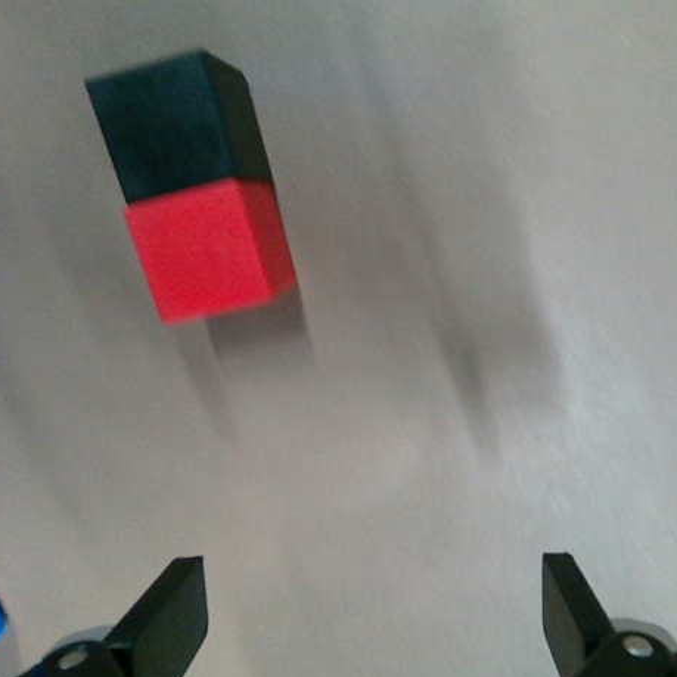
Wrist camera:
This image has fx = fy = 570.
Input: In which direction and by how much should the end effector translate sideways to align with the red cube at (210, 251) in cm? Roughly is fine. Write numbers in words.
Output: Four centimetres left
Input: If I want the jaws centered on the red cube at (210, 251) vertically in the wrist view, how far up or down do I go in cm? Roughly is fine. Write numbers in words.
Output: Nine centimetres up
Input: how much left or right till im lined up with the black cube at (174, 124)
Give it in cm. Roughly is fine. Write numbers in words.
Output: Five centimetres left
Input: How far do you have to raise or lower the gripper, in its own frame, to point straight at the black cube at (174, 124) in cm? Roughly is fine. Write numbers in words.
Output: Twelve centimetres up
